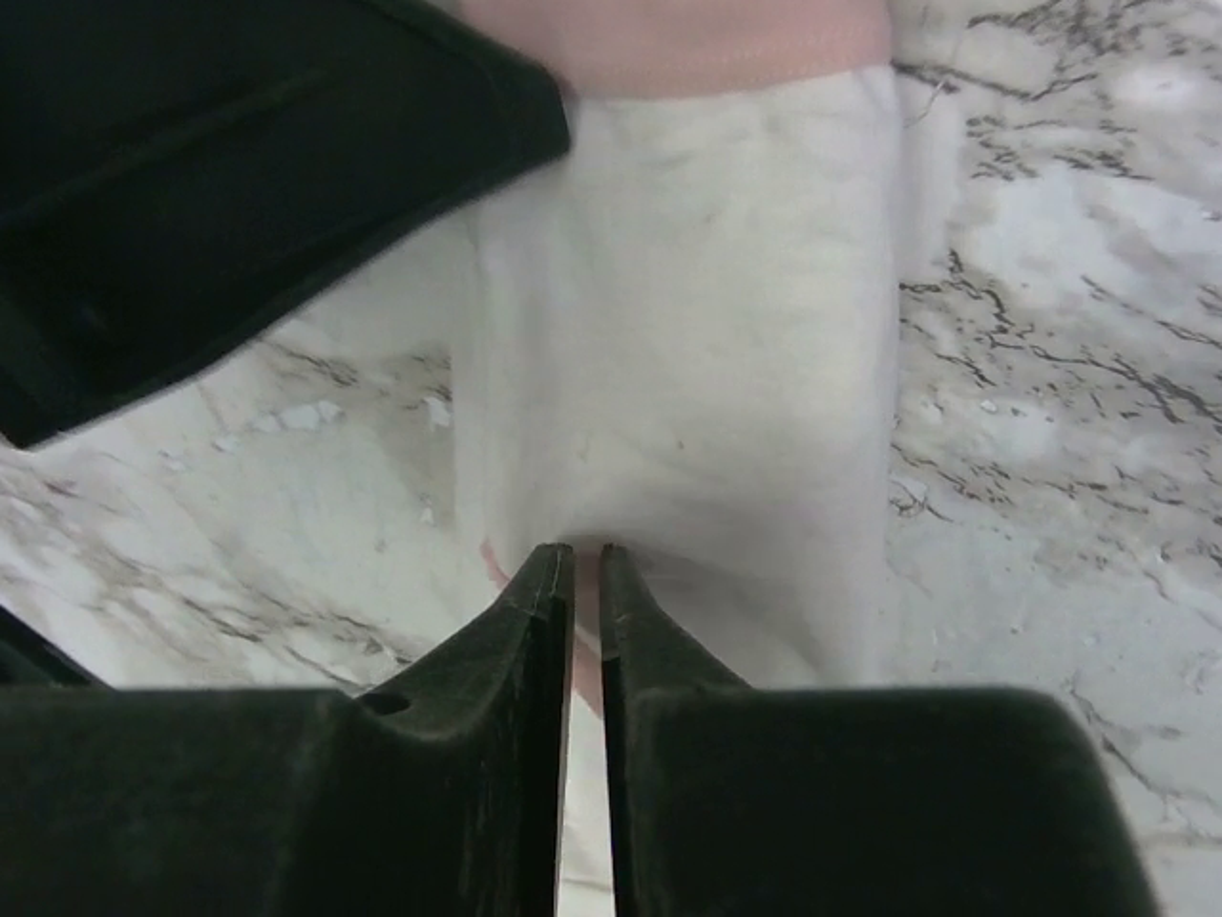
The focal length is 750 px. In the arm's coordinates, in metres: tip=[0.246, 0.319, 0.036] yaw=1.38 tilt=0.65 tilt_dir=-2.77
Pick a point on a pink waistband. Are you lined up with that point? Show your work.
Pink waistband: at (638, 48)
Spot straight below the gripper: (604, 545)
Gap right in the image ≈ 0.010 m
Gap up in the image ≈ 0.091 m
Image right, in the arm's axes = (cos(yaw), sin(yaw)) = (cos(1.38), sin(1.38)) = (0.190, 0.982)
Image up, in the arm's axes = (-sin(yaw), cos(yaw)) = (-0.982, 0.190)
Move = gap right * image right + gap up * image up = 0.010 * (0.190, 0.982) + 0.091 * (-0.982, 0.190) = (-0.087, 0.027) m
Goal = tip + move = (0.246, 0.319) + (-0.087, 0.027) = (0.159, 0.346) m
Length of the move = sqrt((-0.087)^2 + 0.027^2) = 0.091 m
Lined up (within 0.02 m)? 0.091 >= 0.02, so no
